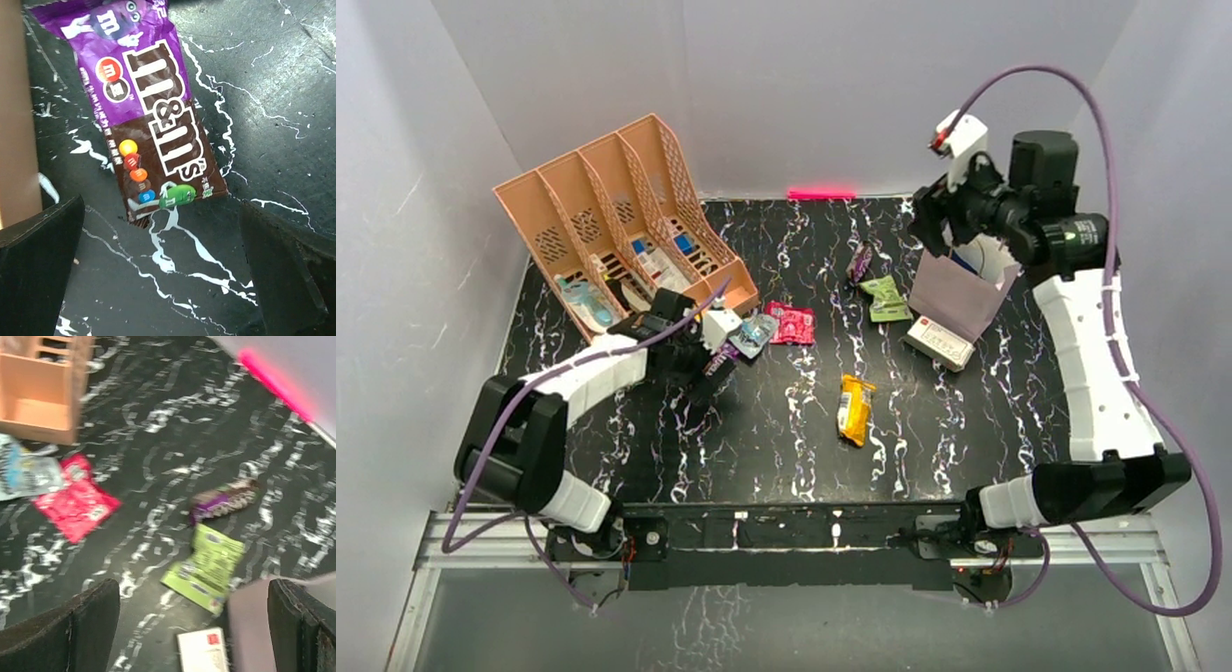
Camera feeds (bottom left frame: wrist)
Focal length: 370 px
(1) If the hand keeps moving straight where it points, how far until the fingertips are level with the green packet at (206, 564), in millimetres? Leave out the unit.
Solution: 209
